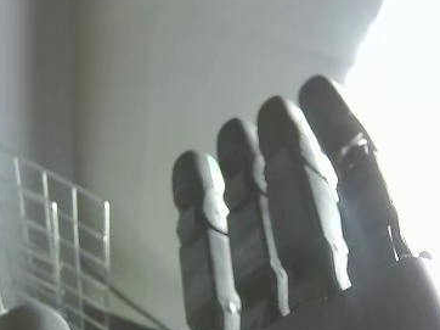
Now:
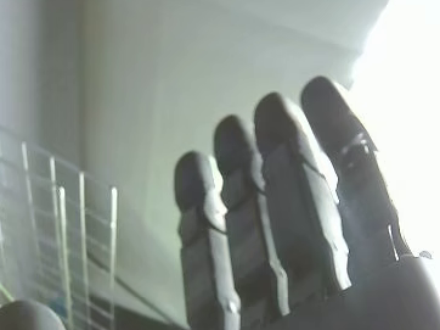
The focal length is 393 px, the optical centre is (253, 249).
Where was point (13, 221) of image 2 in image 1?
[7, 233]
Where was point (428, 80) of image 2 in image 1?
[419, 90]
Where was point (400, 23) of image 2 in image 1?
[390, 34]
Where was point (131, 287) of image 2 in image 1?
[127, 298]
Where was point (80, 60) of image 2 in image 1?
[73, 72]
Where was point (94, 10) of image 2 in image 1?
[86, 23]
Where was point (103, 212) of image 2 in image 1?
[97, 225]
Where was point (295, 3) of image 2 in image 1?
[286, 14]
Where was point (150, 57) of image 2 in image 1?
[142, 69]
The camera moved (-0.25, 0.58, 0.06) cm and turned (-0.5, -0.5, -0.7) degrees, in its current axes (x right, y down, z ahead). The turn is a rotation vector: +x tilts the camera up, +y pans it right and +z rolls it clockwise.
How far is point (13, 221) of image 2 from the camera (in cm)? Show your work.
In image 1: (7, 233)
Lens distortion: small
Without the rotation = (7, 233) rotated by (0.5, 0.5, 0.7) degrees = (12, 227)
Disparity in y = 227 - 221 = 6 px, too small to triangulate
Depth ≈ 39.4 cm
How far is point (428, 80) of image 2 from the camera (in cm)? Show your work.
In image 1: (419, 90)
Lens distortion: small
Without the rotation = (419, 90) rotated by (0.5, 0.5, 0.7) degrees = (426, 87)
Disparity in y = 87 - 80 = 7 px, too small to triangulate
Depth ≈ 36.3 cm
